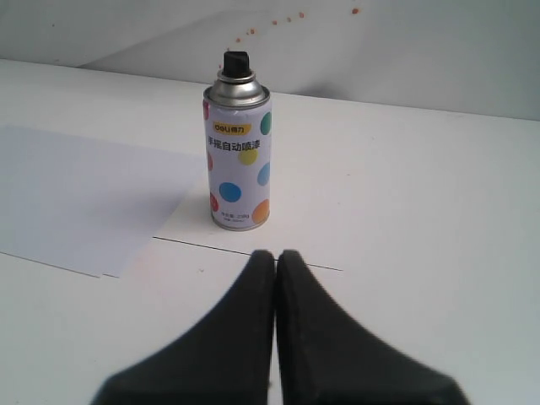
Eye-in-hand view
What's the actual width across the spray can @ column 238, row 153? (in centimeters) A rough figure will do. About 6 centimeters.
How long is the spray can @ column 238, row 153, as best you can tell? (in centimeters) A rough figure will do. About 17 centimeters.
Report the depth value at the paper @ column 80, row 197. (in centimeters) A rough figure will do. About 45 centimeters.
